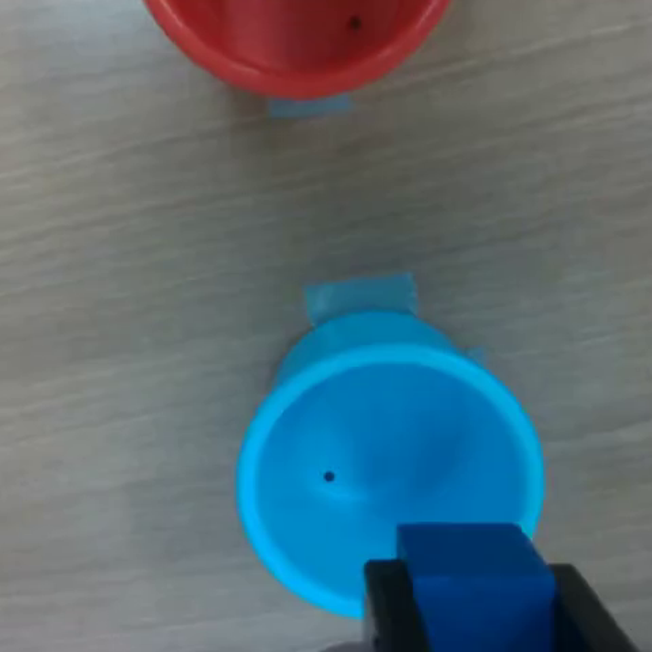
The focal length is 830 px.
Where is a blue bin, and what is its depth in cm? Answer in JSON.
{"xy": [381, 431], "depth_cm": 33.8}
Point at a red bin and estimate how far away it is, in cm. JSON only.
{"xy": [279, 48], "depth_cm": 29.7}
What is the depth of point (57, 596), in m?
0.367
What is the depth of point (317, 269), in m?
0.326
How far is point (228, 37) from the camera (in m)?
0.294
